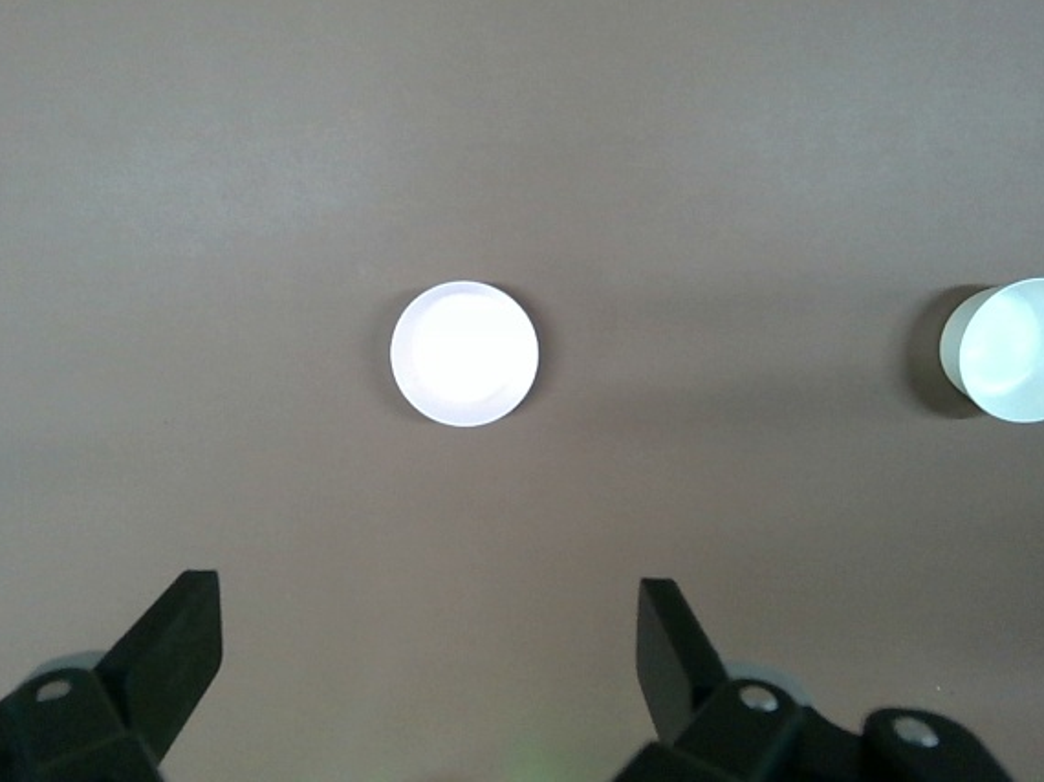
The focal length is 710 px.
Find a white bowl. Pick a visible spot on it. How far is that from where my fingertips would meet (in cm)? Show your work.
Where the fingertips would meet: pixel (430, 618), depth ≈ 16.4 cm
White bowl: pixel (1004, 354), depth ≈ 59.3 cm
Ahead = object depth − fingertip depth = 59.3 − 16.4 = 42.9 cm
Right of the fingertips ≈ 45.7 cm
Down from the fingertips ≈ -5.9 cm
Total distance = √(ahead² + right² + down²) = √(42.9² + 45.7² + (-5.9)²) = 63.0 cm
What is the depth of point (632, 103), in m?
0.584
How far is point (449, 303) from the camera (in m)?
0.603
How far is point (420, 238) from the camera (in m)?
0.604
